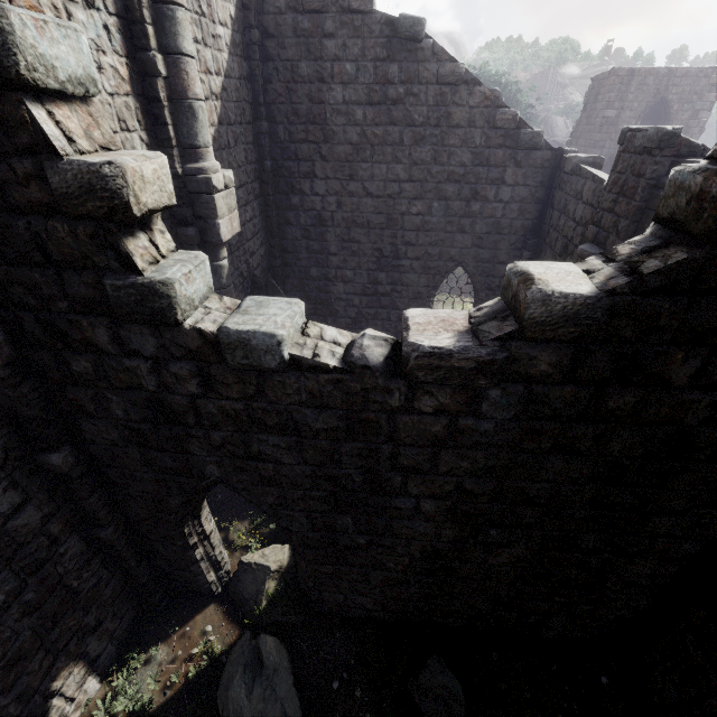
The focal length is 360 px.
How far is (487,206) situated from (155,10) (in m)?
9.08

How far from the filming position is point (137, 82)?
19.1ft

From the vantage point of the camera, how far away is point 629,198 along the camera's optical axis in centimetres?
639

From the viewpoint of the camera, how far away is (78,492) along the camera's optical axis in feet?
16.2

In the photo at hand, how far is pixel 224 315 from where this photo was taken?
3834mm

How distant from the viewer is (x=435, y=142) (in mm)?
10359

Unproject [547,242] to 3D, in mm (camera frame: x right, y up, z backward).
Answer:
(5607, 3444, -10648)

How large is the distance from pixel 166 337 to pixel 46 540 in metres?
3.57

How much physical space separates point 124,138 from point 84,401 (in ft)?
13.8

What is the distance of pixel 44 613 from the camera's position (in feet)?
15.7

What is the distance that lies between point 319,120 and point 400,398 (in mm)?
9983

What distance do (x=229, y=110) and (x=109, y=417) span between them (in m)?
8.16

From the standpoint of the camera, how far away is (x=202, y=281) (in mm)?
3863

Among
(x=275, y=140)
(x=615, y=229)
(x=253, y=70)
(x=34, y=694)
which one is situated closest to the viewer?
(x=34, y=694)

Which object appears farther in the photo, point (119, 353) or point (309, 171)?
point (309, 171)

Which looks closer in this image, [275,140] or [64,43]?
[64,43]

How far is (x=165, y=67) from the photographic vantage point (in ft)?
19.6

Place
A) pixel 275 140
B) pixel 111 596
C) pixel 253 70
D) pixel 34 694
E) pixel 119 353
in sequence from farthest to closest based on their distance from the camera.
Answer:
1. pixel 275 140
2. pixel 253 70
3. pixel 111 596
4. pixel 34 694
5. pixel 119 353

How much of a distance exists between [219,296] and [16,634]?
489cm

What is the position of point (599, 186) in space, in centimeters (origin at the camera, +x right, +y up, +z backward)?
(539, 384, -801)

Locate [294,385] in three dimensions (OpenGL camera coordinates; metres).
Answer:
(-0.69, -0.29, -3.81)

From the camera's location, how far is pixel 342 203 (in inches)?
452

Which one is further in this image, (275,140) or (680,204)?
(275,140)
